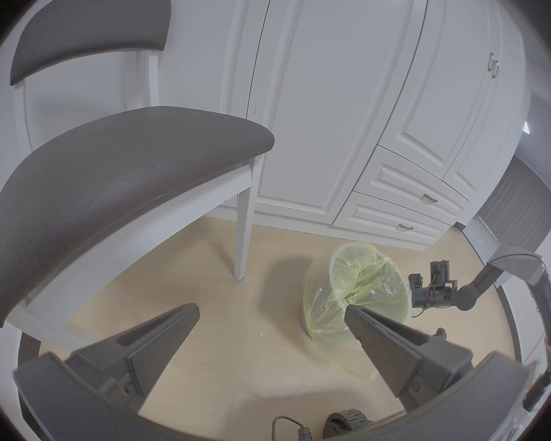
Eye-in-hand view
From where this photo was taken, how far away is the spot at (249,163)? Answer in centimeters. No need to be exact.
24 centimeters
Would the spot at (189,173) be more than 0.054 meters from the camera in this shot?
Yes
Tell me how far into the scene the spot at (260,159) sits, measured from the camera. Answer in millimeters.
246 millimeters
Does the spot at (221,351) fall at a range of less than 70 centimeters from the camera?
Yes
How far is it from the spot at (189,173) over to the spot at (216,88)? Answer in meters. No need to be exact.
0.39 meters
